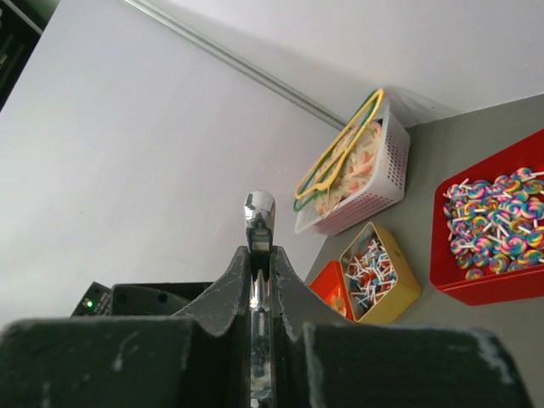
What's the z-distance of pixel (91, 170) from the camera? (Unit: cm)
89.4 centimetres
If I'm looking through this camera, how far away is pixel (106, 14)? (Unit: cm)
86.6 centimetres
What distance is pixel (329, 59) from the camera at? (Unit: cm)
72.5 centimetres
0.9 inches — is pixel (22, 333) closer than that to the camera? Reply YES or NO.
NO
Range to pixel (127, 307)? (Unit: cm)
26.4 centimetres
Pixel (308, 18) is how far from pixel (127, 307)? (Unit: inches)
23.3 inches
